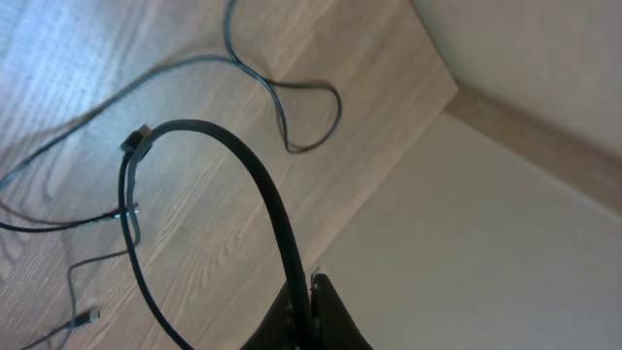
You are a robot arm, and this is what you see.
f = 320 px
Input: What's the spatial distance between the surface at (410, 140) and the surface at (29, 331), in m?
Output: roughly 0.716 m
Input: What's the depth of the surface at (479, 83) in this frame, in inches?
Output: roughly 23.1 in
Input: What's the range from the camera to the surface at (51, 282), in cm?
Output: roughly 41.7 cm
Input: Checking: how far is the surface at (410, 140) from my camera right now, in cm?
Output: roughly 67.6 cm
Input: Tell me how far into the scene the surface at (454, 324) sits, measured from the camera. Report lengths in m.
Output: roughly 0.555 m
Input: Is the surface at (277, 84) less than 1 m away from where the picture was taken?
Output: yes
